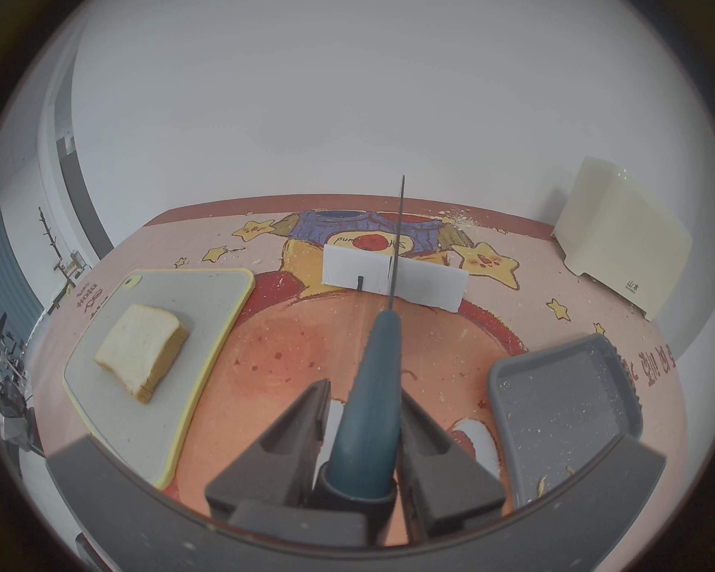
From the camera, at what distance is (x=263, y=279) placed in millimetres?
176

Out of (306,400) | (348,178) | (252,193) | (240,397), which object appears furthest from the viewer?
(252,193)

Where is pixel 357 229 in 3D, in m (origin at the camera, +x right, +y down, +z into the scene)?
(0.001, -0.073, 0.244)

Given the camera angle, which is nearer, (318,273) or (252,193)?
(318,273)

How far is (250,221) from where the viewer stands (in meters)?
0.280

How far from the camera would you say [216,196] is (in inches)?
15.45

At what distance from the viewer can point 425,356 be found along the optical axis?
0.118m

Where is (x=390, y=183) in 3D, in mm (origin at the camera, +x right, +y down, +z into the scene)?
(61, -190, 328)

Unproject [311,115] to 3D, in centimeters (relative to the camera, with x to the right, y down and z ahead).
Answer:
(-7.8, -29.5, 26.2)

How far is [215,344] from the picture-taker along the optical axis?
0.386 feet

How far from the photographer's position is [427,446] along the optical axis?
0.054 meters

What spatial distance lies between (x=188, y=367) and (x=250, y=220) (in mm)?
253

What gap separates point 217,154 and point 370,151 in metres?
0.340

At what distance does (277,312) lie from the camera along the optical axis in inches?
5.75

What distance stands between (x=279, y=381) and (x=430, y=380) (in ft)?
0.303

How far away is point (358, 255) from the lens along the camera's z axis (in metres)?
0.150

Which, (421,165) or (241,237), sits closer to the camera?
(241,237)

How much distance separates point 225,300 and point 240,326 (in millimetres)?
34

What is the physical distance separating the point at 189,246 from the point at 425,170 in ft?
1.341

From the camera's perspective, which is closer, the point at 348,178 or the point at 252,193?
the point at 348,178

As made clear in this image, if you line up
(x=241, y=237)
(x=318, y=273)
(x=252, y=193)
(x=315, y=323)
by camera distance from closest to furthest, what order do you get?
(x=315, y=323)
(x=318, y=273)
(x=241, y=237)
(x=252, y=193)

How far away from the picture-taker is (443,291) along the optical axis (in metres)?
0.141

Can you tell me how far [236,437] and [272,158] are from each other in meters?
0.429
